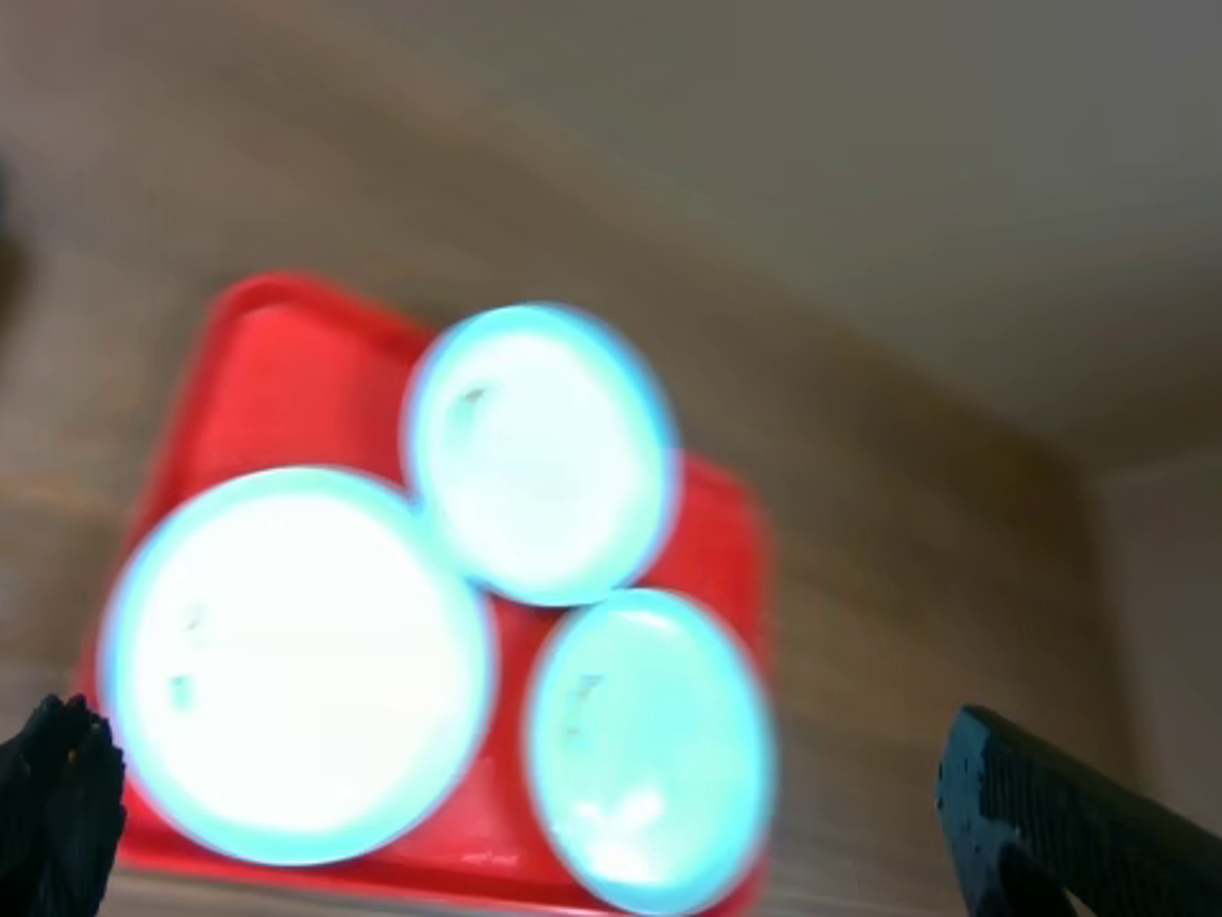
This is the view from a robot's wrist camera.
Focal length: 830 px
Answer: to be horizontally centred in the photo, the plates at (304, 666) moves right.
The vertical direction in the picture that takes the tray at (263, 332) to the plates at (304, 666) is down.
